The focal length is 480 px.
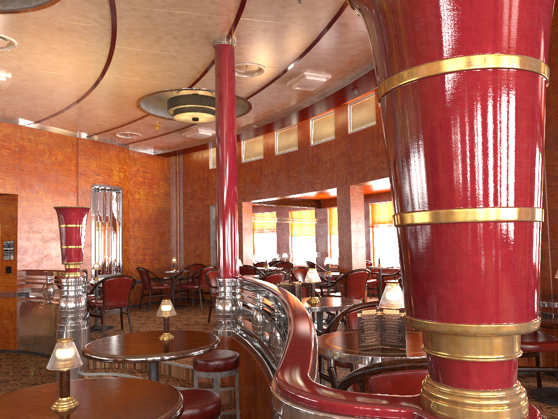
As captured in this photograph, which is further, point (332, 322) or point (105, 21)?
point (105, 21)

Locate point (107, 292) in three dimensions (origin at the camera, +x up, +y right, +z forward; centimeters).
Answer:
(-100, -227, 639)

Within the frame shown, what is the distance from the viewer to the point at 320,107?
7.07 m

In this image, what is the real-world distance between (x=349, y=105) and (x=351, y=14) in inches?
125

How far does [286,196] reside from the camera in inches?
346

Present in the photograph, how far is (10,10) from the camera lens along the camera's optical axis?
13.5 feet

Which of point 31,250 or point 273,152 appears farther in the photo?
point 273,152

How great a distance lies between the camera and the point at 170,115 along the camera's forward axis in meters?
7.64

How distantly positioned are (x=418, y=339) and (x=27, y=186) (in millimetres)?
7315

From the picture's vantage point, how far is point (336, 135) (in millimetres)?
7699

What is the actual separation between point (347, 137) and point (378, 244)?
3873 mm

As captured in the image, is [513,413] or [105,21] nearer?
[513,413]

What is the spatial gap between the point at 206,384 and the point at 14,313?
14.7ft

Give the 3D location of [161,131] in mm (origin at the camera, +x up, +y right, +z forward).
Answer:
(1487, -2079, 8516)

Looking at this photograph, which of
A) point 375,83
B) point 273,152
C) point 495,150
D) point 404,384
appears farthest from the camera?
point 273,152

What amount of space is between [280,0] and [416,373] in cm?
351

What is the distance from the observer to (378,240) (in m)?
10.7

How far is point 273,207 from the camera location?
1059 centimetres

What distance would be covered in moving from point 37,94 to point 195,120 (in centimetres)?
209

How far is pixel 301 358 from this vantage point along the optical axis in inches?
46.8

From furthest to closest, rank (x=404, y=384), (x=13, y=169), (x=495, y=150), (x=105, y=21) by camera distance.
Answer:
(x=13, y=169) > (x=105, y=21) > (x=404, y=384) > (x=495, y=150)

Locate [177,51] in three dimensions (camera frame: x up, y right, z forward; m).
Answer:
(1.72, -1.06, 5.06)

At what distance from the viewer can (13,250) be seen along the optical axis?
24.7 ft
